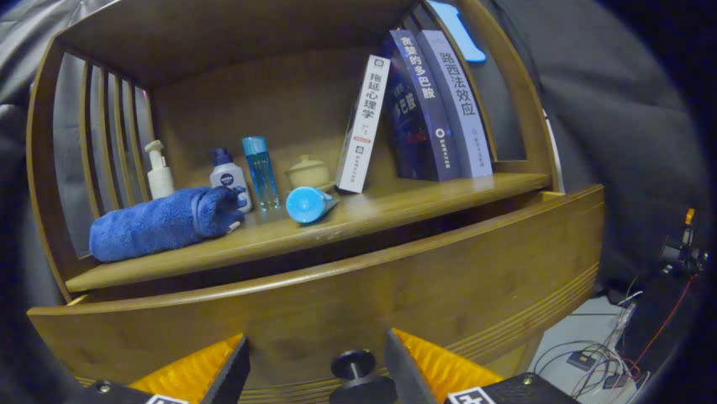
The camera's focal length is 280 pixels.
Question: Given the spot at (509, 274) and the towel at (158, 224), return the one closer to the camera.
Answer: spot at (509, 274)

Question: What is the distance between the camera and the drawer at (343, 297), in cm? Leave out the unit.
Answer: 14.3

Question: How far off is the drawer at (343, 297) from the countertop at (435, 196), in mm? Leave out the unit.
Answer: 149

